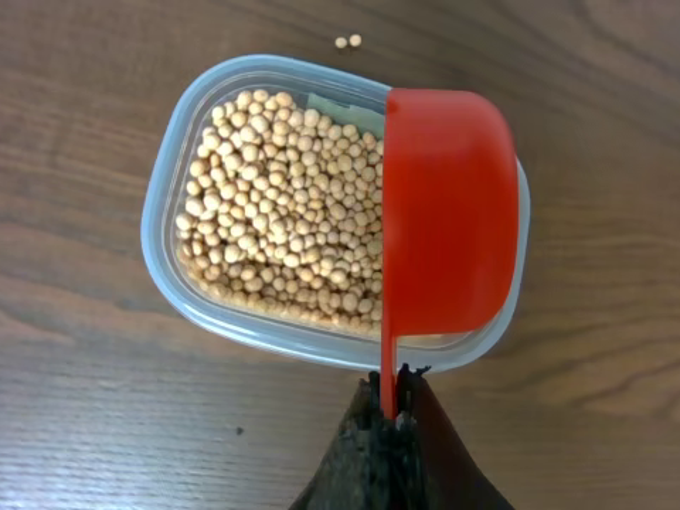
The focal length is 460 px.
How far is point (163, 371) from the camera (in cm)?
23.4
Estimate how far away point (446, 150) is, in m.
0.093
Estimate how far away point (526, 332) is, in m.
0.292
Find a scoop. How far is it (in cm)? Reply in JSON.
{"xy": [451, 193], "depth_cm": 9.2}
